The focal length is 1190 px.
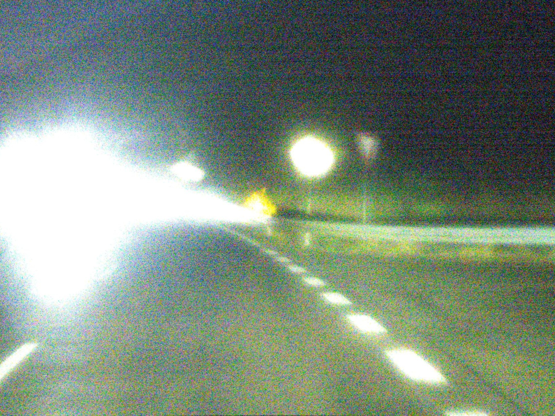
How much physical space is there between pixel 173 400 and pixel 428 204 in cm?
3106

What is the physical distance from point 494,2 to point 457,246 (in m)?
7.87

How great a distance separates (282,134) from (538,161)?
7.78m

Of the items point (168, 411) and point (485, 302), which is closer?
point (168, 411)

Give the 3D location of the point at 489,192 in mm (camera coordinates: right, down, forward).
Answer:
(6119, -448, 34387)

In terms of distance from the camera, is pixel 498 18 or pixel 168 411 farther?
pixel 498 18

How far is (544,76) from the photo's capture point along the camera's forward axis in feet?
102

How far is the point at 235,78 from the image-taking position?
36722mm

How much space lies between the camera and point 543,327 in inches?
520

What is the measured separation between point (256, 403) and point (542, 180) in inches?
1037

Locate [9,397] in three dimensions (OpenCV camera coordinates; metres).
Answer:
(-1.96, 1.37, 8.64)

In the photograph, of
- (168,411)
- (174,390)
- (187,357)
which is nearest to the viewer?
(168,411)

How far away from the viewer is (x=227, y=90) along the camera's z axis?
3674cm

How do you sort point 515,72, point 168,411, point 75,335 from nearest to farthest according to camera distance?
1. point 168,411
2. point 75,335
3. point 515,72

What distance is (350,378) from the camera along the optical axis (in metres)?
9.67

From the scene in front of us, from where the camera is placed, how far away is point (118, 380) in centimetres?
948

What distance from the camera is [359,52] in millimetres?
36512

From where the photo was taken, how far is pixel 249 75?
36.7m

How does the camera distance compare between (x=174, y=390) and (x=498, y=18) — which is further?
(x=498, y=18)

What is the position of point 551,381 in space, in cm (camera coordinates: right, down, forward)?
(214, 135, 932)

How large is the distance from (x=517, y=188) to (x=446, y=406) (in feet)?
87.5

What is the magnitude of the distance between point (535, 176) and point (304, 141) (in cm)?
770

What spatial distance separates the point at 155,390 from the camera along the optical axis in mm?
8997
